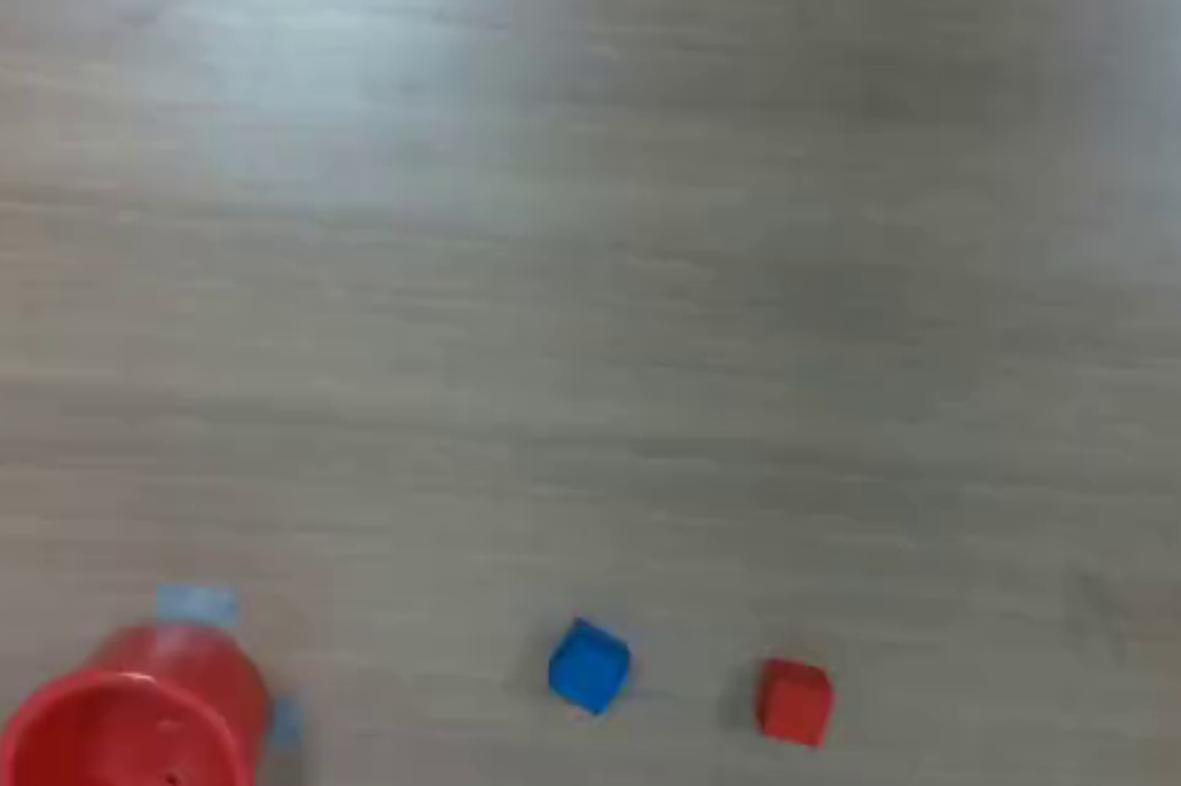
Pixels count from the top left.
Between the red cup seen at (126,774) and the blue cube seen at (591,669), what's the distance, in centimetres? 20.4 cm
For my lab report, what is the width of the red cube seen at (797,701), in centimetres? 3.1 cm
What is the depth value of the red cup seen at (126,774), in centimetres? 63.5 cm
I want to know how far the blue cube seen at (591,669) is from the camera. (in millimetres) 608 mm
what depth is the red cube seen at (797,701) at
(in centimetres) 61.8 cm
